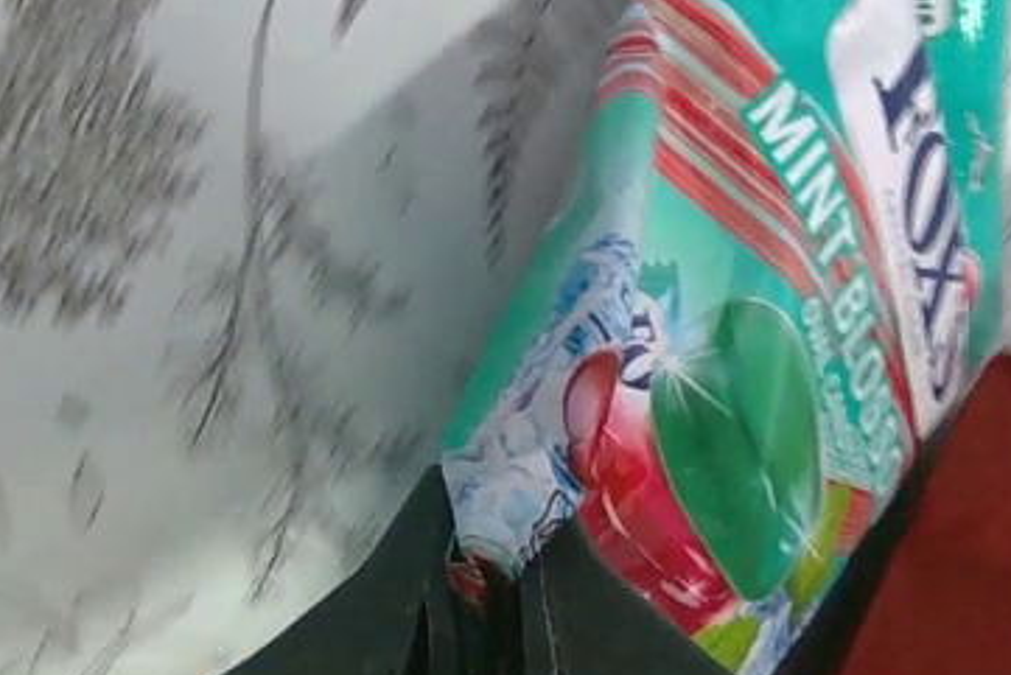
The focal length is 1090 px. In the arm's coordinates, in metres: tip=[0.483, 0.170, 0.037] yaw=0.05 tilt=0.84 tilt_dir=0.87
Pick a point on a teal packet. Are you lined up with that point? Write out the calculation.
Teal packet: at (791, 278)
Going straight down, the gripper lands at: (402, 435)
Offset right in the picture ≈ 0.053 m
Offset up in the picture ≈ 0.023 m
Picture right, in the arm's axes = (cos(yaw), sin(yaw)) = (cos(0.05), sin(0.05)) = (0.999, 0.050)
Picture up, in the arm's axes = (-sin(yaw), cos(yaw)) = (-0.050, 0.999)
Move = offset right × picture right + offset up × picture up = 0.053 × (0.999, 0.050) + 0.023 × (-0.050, 0.999) = (0.052, 0.026) m
Target = tip + move = (0.483, 0.170) + (0.052, 0.026) = (0.535, 0.196) m
Length of the move = √(0.052² + 0.026²) = 0.058 m
Lined up (within 0.02 m)? 0.058 ≥ 0.02, so no
